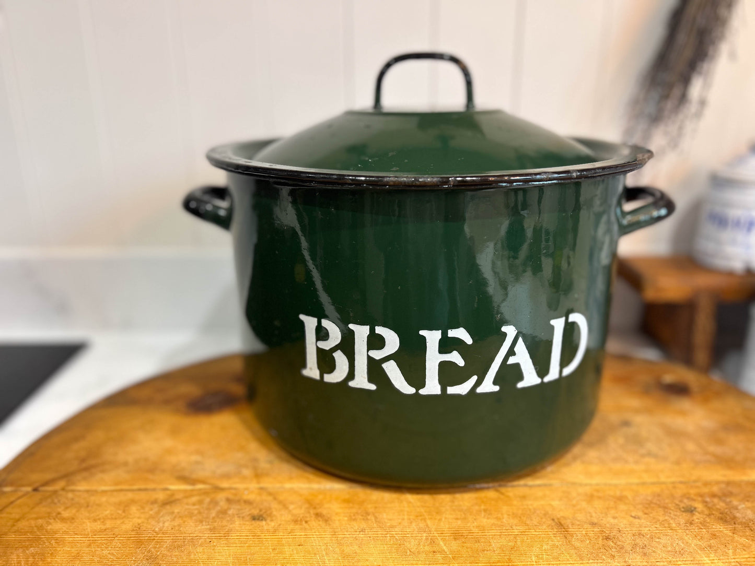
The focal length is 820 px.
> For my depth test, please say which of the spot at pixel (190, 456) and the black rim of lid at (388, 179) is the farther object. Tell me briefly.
The spot at pixel (190, 456) is further away.
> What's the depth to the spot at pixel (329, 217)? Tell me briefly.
About 58.0 centimeters from the camera.
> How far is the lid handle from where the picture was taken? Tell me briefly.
64.4 centimeters or so.
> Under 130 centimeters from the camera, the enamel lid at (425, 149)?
yes
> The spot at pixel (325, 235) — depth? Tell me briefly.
That's 58.7 centimeters.
